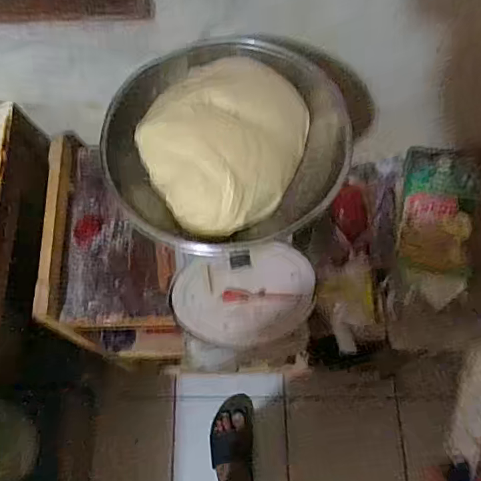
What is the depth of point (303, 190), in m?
0.463
